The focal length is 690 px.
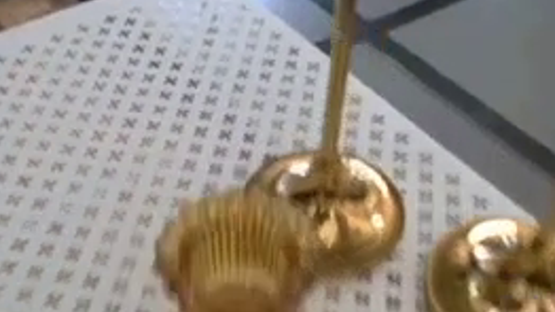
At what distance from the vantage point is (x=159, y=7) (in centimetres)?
39.6

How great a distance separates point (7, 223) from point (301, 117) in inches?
5.50

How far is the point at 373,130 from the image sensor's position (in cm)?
32.5

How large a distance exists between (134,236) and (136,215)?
0.037 ft

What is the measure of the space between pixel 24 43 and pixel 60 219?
0.130m

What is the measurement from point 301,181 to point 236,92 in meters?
0.083

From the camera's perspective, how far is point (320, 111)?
1.093ft

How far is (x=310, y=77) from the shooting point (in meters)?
0.353

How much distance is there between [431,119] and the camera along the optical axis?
1931mm

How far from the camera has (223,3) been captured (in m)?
0.402

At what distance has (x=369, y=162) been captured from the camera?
0.309 metres

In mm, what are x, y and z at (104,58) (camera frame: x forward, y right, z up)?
(359, -89, 49)

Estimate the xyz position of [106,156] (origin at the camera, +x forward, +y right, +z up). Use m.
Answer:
(0.307, -0.076, 0.000)

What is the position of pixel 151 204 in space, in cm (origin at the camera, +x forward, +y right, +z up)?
(29.0, -5.3, -2.1)

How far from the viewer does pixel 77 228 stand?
10.82 inches

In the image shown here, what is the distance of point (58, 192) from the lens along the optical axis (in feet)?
0.948

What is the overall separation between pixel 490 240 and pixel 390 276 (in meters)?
0.039
